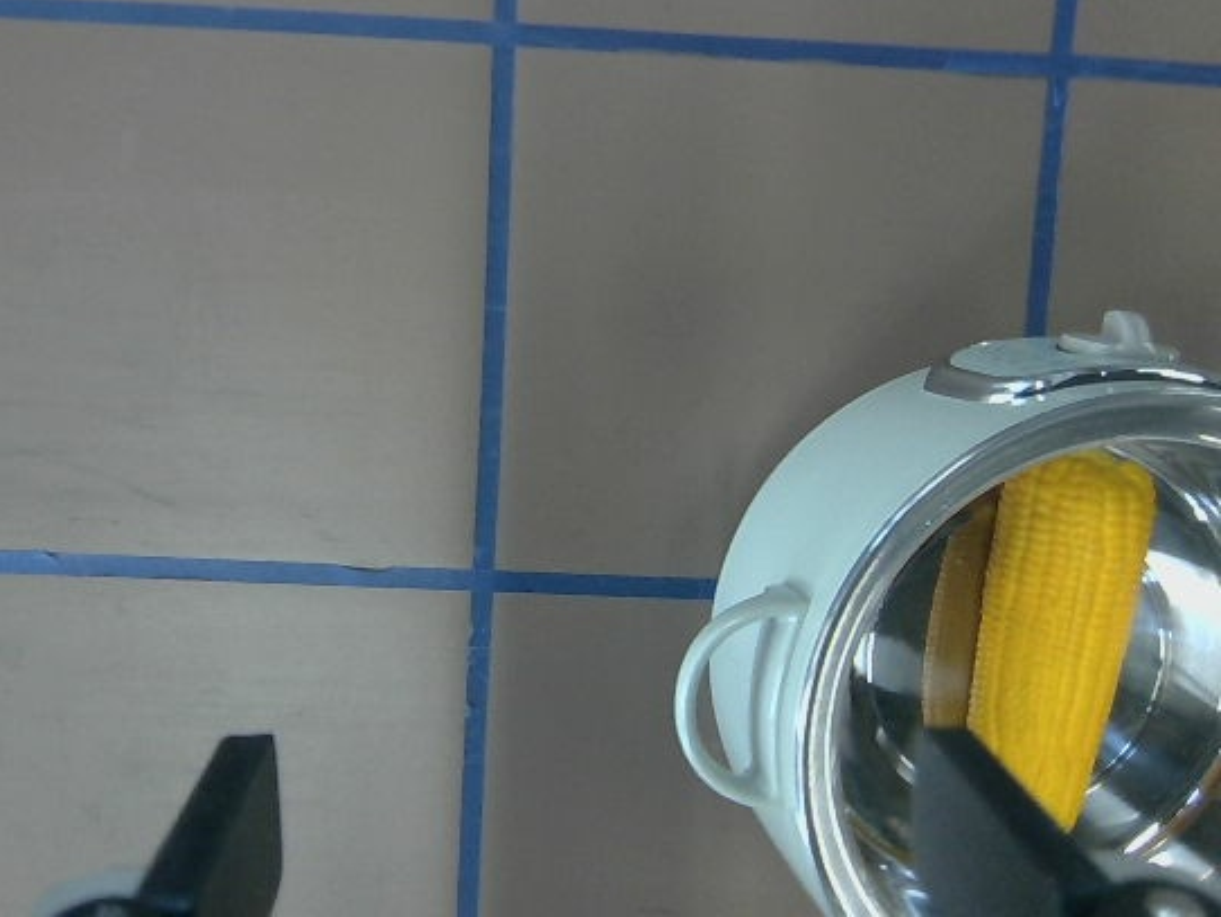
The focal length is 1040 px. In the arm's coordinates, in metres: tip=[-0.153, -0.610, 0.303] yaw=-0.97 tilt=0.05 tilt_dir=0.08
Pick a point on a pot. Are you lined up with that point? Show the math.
Pot: at (812, 640)
Where the gripper would land: (518, 466)
Offset right in the picture ≈ 0.092 m
Offset up in the picture ≈ -0.041 m
Picture right, in the arm's axes = (cos(yaw), sin(yaw)) = (cos(-0.97), sin(-0.97)) = (0.565, -0.825)
Picture up, in the arm's axes = (-sin(yaw), cos(yaw)) = (0.825, 0.565)
Move = offset right × picture right + offset up × picture up = 0.092 × (0.565, -0.825) + (-0.041) × (0.825, 0.565) = (0.018, -0.099) m
Goal = tip + move = (-0.153, -0.610) + (0.018, -0.099) = (-0.135, -0.709) m
Distance to move = √(0.018² + (-0.099)²) = 0.101 m
Lined up (within 0.02 m)? 0.101 ≥ 0.02, so no
